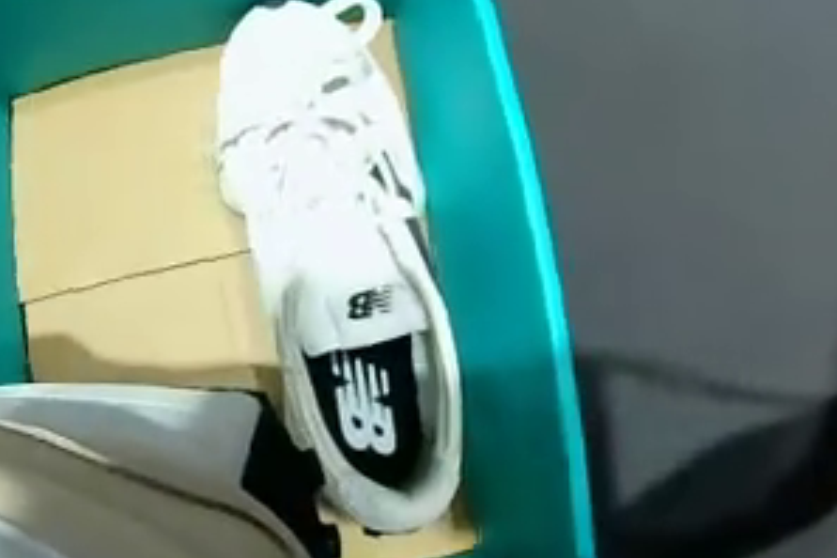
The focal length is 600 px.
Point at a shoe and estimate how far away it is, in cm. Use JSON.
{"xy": [317, 159], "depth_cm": 26.5}
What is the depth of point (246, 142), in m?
0.278
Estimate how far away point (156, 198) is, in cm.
34.2
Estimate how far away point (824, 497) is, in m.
0.407
